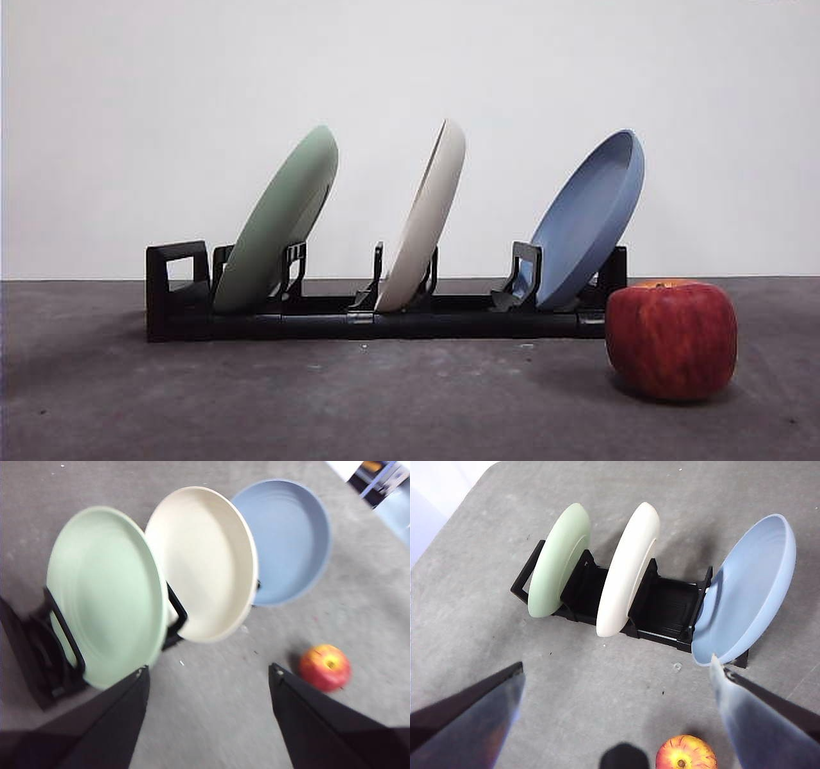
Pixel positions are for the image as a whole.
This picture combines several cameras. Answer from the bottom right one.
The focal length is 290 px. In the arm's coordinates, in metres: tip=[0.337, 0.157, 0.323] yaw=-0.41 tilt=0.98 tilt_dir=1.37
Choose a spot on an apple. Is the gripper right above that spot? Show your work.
Apple: at (685, 752)
Where the gripper would land: (679, 749)
Offset right in the picture ~ 0.007 m
Offset up in the picture ~ -0.004 m
Picture right, in the arm's axes = (cos(yaw), sin(yaw)) = (cos(-0.41), sin(-0.41)) = (0.917, -0.399)
Picture up, in the arm's axes = (-sin(yaw), cos(yaw)) = (0.399, 0.917)
Move = offset right * picture right + offset up * picture up = 0.007 * (0.917, -0.399) + (-0.004) * (0.399, 0.917) = (0.005, -0.006) m
New position = tip + move = (0.337, 0.157) + (0.005, -0.006) = (0.342, 0.151) m
Distance to move = sqrt(0.005**2 + (-0.006)**2) = 0.008 m
Lined up (within 0.02 m)? 0.008 < 0.02, so yes
